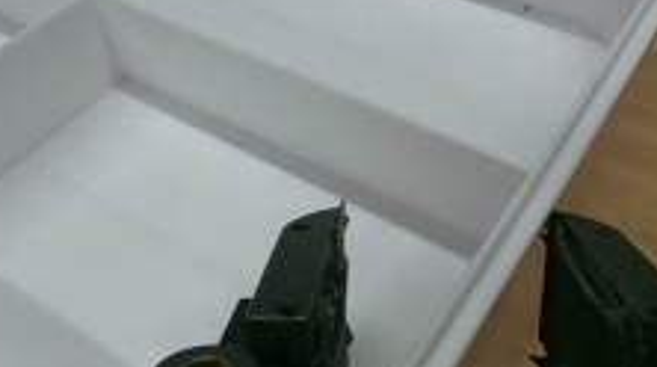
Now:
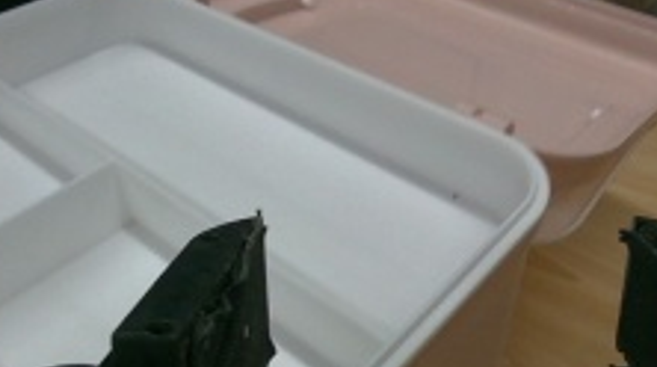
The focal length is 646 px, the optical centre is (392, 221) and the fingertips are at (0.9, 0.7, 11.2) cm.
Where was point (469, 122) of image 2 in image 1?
out of view
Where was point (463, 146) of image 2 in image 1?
out of view
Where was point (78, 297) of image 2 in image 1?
[76, 177]
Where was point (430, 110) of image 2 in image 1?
out of view
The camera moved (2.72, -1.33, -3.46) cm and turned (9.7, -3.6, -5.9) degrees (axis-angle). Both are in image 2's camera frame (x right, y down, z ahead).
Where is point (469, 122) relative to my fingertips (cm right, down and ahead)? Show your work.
Match in image 1: out of view, so can't triangulate
Depth by eye ≈ 19.3 cm
Right of the camera = (x - centre x) × depth / focal length = (469 - 392) × 19.3 / 646 = 2.3 cm
Down from the camera = (y - centre y) × depth / focal length = (122 - 221) × 19.3 / 646 = -3.0 cm
From the fingertips = (right, down, depth) - fingertips = (2.3, -3.0, 19.3) - (0.9, 0.7, 11.2) = (1.4, -3.7, 8.1) cm
Is that point where the fingertips would close? no
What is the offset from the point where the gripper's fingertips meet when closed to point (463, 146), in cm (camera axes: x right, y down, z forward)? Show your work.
Match in image 1: out of view, so can't triangulate
Depth by eye ≈ 19.6 cm
Right of the camera = (x - centre x) × depth / focal length = (463 - 392) × 19.6 / 646 = 2.2 cm
Down from the camera = (y - centre y) × depth / focal length = (146 - 221) × 19.6 / 646 = -2.3 cm
From the fingertips = (right, down, depth) - fingertips = (2.2, -2.3, 19.6) - (0.9, 0.7, 11.2) = (1.3, -3.0, 8.4) cm
Is that point where the fingertips would close? no
